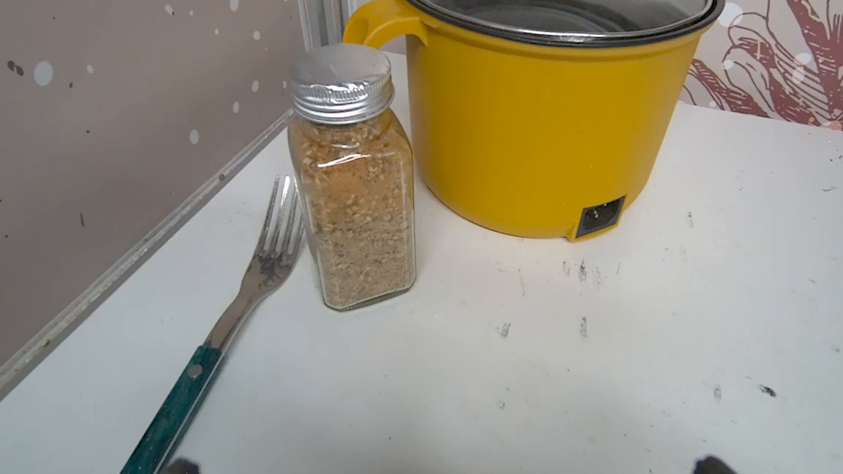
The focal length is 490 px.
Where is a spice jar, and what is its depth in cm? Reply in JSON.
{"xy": [355, 183], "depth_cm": 20.6}
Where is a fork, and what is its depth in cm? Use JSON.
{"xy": [231, 318], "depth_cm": 24.6}
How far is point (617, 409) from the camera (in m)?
0.217
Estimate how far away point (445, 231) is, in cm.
29.9
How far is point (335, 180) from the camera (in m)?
0.203
